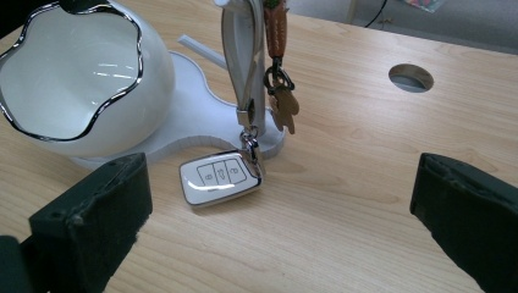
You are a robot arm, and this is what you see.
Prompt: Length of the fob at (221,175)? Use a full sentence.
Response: The actual length of the fob at (221,175) is close to 6.6cm.

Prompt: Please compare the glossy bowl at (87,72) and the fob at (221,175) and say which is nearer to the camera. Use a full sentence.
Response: Measured from the camera, the closer of the glossy bowl at (87,72) and the fob at (221,175) is the fob.

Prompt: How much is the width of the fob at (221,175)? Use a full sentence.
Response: The breadth of the fob at (221,175) is about 3.8cm.

